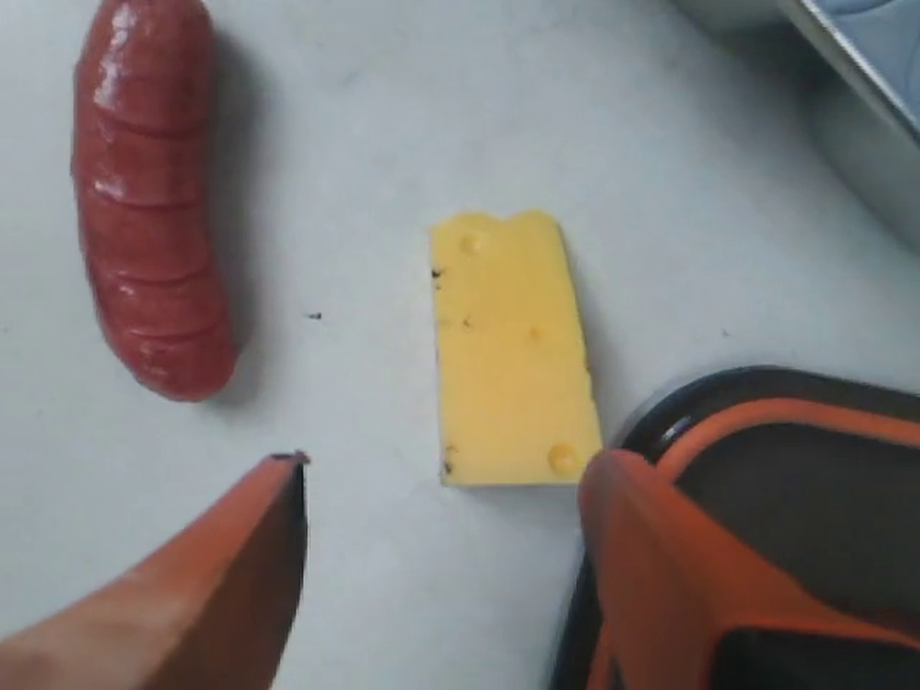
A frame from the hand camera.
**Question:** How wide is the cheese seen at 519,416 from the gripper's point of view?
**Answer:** 3.2 centimetres

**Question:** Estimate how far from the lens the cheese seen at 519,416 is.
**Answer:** 15.1 centimetres

